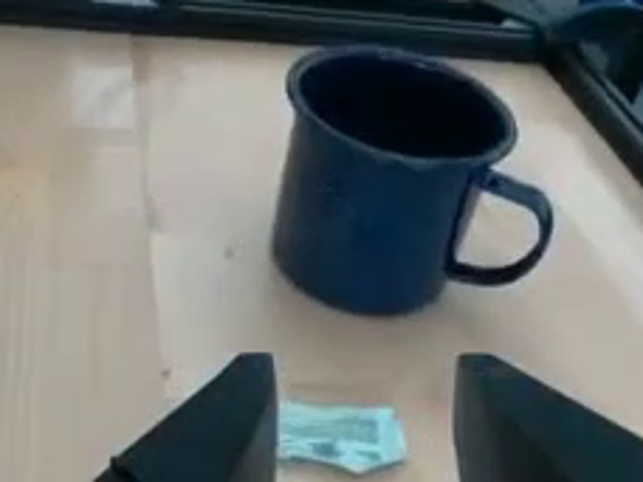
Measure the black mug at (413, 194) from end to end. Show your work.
True span ~ 12.0 cm
Edge pixels: (413, 54), (413, 308)
Span in pixels = 308 - 54 = 254 px
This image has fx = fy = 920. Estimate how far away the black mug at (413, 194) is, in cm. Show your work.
Distance from the camera = focal length * true span / span in pixels = 920 * 12.0 / 254 = 43.5 cm
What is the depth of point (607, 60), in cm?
65.9
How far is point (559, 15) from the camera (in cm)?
65.5
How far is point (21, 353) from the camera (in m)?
0.360
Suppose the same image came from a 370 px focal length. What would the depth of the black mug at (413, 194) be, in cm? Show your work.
Distance from the camera = focal length * true span / span in pixels = 370 * 12.0 / 254 = 17.5 cm
